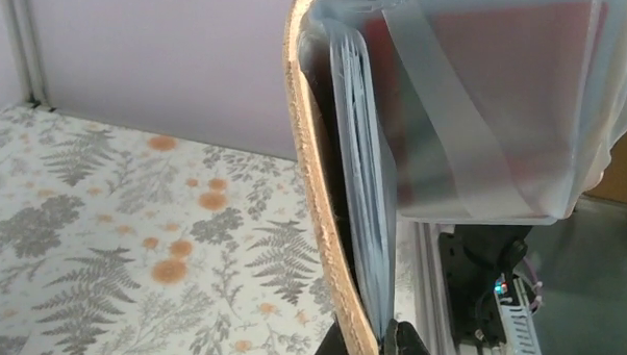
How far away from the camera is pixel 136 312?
526 millimetres

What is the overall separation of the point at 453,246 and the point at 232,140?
46.3 cm

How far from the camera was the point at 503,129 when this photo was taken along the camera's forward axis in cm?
10.8

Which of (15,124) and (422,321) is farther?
(15,124)

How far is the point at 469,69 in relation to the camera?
0.333 ft

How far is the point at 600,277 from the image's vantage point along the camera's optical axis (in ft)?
2.216

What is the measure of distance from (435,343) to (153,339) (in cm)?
32.6

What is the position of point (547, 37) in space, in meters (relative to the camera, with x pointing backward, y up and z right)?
(-0.093, 0.030, 0.051)

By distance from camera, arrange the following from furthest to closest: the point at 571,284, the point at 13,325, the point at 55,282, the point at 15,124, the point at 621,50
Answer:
the point at 15,124, the point at 571,284, the point at 55,282, the point at 13,325, the point at 621,50

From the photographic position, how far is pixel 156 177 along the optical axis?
0.725 m

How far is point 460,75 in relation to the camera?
10.3cm

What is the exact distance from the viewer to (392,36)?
101mm

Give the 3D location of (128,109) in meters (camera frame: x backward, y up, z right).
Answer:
(-0.881, 0.125, -0.340)

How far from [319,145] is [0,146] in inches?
31.22

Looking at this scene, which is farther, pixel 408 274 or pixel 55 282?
pixel 408 274

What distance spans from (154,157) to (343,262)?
2.393 ft

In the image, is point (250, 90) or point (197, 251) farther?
point (250, 90)

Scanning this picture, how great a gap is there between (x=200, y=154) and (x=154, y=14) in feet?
0.791

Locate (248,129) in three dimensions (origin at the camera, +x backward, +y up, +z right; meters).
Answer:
(-0.872, 0.090, -0.120)

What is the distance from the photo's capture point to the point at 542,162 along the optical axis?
110mm

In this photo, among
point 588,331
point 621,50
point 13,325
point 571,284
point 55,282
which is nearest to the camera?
point 621,50

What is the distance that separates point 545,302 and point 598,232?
258 millimetres

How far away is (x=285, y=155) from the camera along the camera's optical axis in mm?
896
